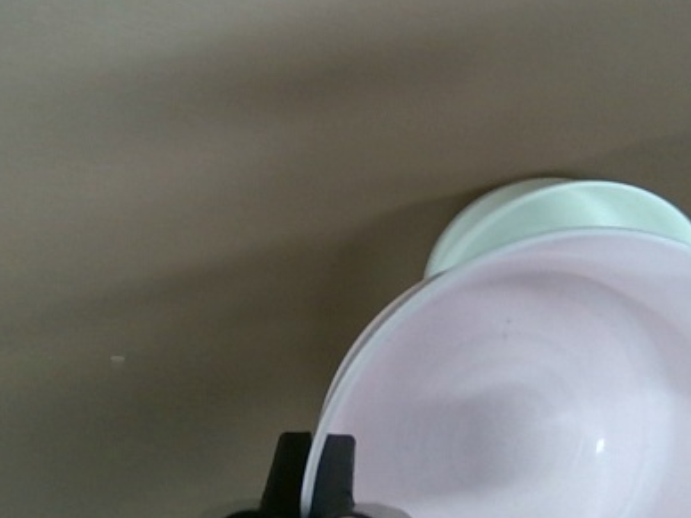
Give the pixel coordinates of a white bowl. Answer: (567,403)
Does the pink bowl at (592,428) lie farther from the camera than the spot at pixel (611,264)? Answer: Yes.
Estimate how far from the lens the spot at pixel (113,16) is. Answer: Roughly 0.244 m.
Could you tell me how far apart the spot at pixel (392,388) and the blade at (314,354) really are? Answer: Not in frame.
